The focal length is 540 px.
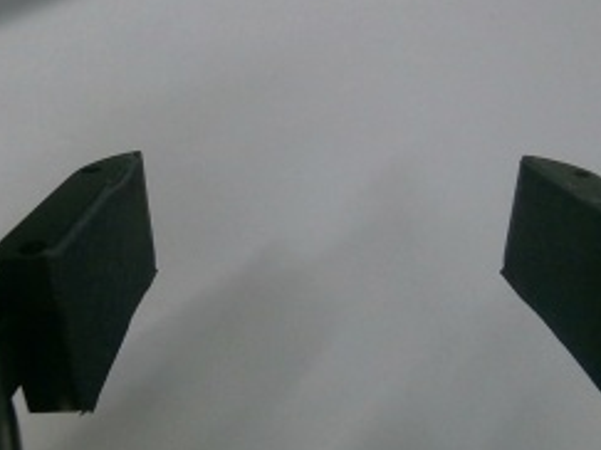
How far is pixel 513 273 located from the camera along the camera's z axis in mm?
106

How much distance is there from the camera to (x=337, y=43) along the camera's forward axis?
17.9cm

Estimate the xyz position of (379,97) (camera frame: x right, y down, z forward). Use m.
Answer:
(0.025, -0.041, 0.171)

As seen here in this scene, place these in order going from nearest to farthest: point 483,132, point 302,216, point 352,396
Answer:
point 352,396 < point 302,216 < point 483,132

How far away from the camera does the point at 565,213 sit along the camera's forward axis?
3.53 inches

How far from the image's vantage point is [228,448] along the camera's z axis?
0.119 metres

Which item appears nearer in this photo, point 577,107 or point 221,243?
point 221,243

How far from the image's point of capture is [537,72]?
184 mm

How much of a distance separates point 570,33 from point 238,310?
0.523 ft

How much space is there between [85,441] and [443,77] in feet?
0.484

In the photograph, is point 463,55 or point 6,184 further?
point 463,55

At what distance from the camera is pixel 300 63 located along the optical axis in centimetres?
17.3

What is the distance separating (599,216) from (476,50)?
120 mm

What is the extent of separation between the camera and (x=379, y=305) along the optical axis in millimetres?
139

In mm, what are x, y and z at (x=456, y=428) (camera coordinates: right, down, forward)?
(36, 47, 127)

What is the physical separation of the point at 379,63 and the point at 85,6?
9.9 cm

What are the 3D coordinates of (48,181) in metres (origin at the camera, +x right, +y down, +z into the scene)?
(-0.068, -0.012, 0.143)

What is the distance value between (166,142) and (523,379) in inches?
4.48

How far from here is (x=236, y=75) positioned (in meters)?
0.167

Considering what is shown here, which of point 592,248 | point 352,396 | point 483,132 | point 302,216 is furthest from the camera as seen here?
point 483,132

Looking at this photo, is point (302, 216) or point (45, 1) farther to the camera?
point (45, 1)

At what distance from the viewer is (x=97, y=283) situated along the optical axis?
0.083m
